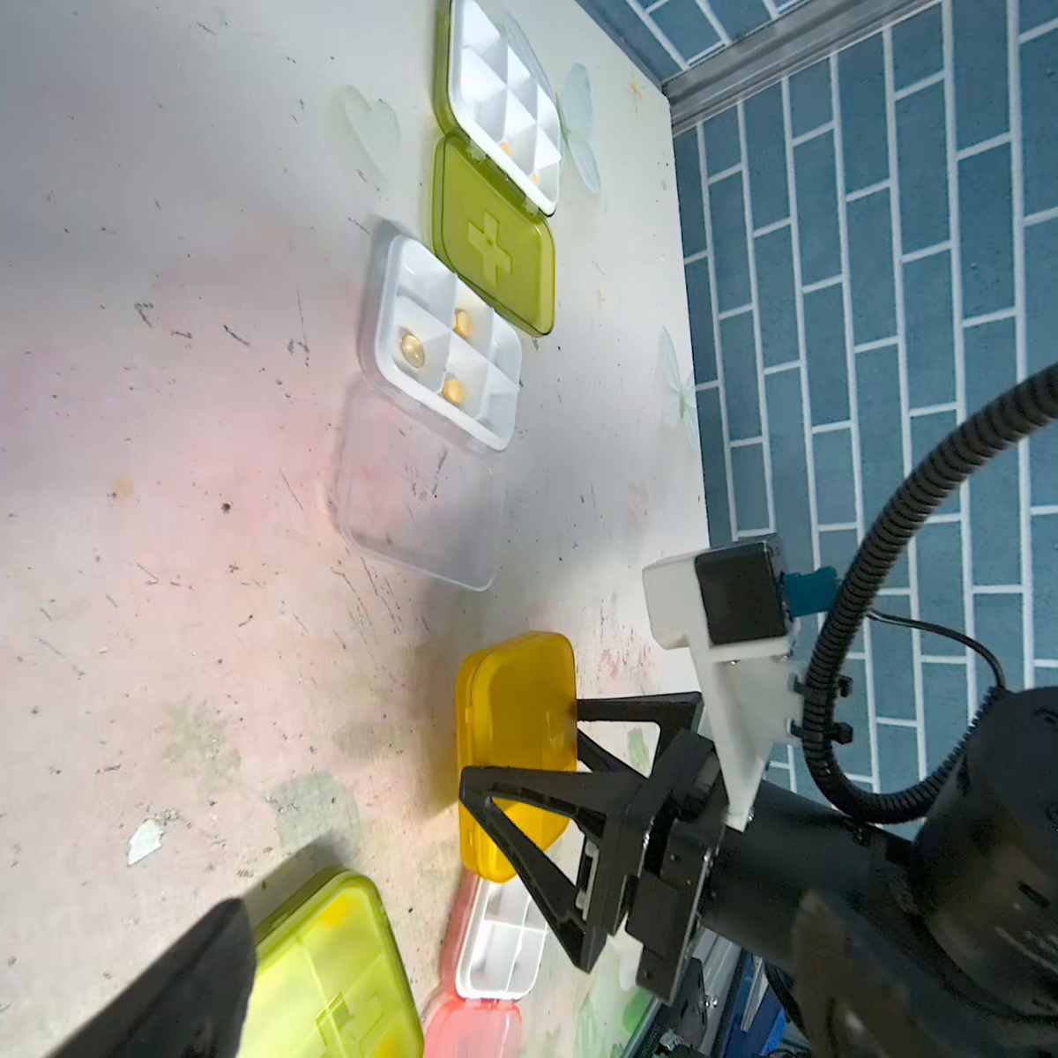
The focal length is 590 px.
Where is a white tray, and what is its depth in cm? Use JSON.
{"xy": [422, 292], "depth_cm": 27.5}
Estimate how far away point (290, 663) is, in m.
0.231
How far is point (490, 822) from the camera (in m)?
0.238
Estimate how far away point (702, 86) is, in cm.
57.5
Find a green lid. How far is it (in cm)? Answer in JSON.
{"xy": [493, 240], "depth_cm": 32.6}
